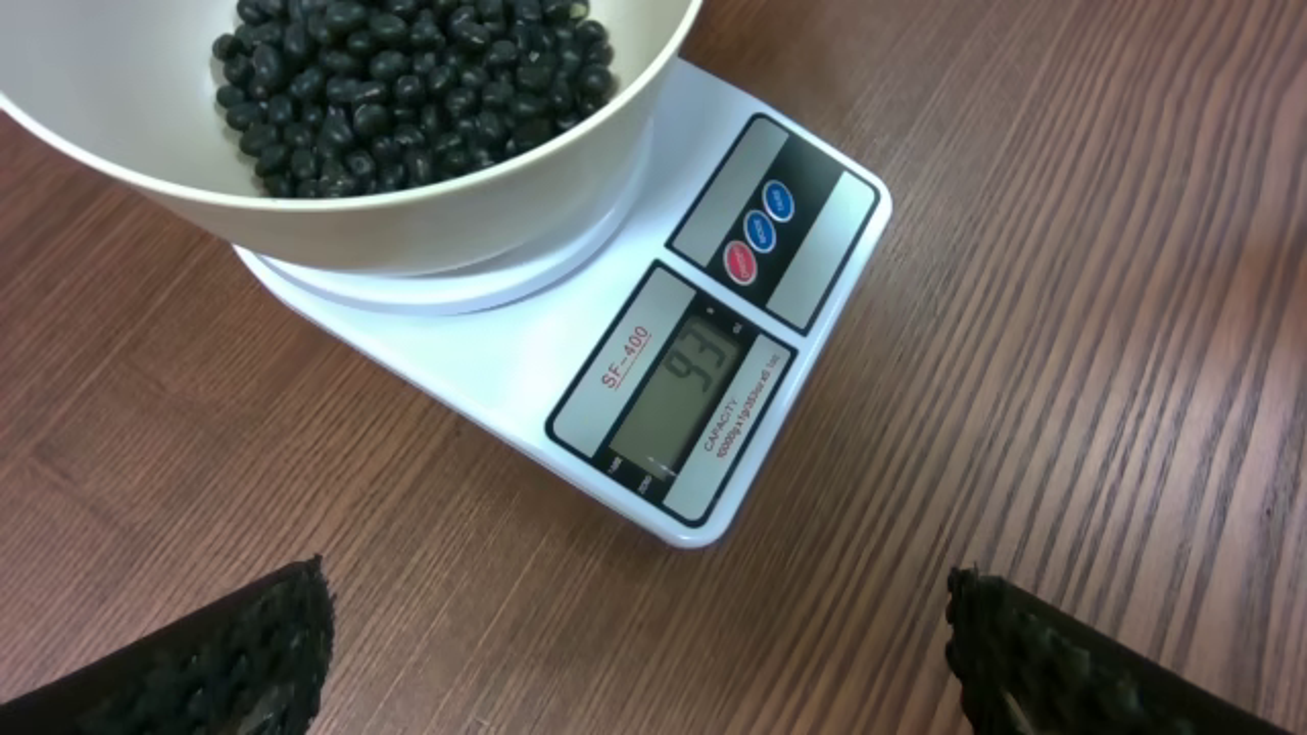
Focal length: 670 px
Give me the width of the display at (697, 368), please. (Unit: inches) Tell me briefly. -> For the display at (697, 368), the width is 0.8 in.
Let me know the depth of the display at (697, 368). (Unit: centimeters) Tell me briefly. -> The display at (697, 368) is at a depth of 21.1 cm.
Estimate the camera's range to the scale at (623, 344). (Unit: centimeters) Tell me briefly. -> The scale at (623, 344) is at a depth of 20.8 cm.
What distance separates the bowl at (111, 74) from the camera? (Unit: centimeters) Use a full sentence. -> The estimated depth of the bowl at (111, 74) from the camera is 17.1 cm.
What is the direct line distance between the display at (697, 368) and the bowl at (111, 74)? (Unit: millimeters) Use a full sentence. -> In the real scene, the display at (697, 368) and the bowl at (111, 74) are separated by 178 mm, point to point.
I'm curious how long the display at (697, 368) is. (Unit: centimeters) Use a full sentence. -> The overall length of the display at (697, 368) works out to 5.1 cm.
